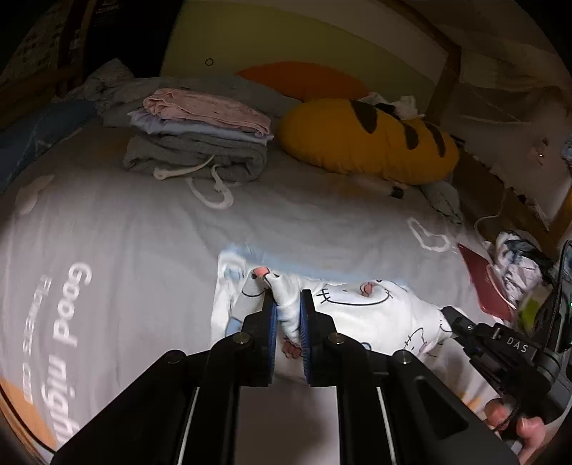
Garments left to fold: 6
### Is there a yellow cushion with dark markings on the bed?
Yes, there is.

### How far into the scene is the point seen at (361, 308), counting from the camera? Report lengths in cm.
Around 12.9 cm.

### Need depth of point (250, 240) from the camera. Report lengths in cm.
Around 29.8 cm.

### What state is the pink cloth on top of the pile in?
Folded

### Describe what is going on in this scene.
A black gripper is holding a white printed cloth with light blue edges over a bed with a grey sheet. A stack of folded fabric and a cushion sit toward the headboard. Another black robotic device and part of a hand are visible on the right.

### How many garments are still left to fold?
6 garments

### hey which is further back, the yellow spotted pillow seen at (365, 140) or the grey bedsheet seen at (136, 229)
The yellow spotted pillow.

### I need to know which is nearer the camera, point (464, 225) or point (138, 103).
Point (138, 103).

